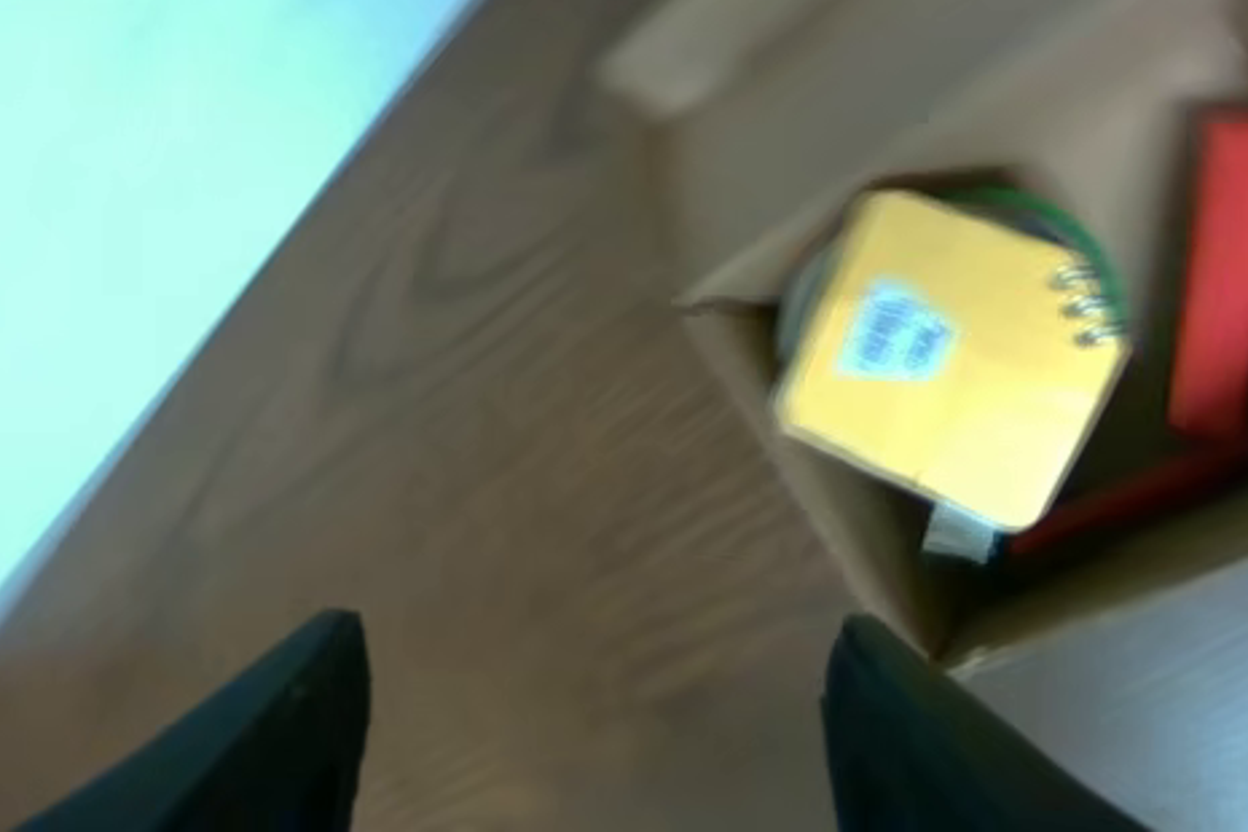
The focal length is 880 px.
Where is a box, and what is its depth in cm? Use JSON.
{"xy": [1077, 12], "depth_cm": 23.7}
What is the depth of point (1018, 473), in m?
0.245
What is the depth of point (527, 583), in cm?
44.7
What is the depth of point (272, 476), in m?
0.548
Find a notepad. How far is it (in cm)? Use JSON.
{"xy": [951, 374], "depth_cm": 25.3}
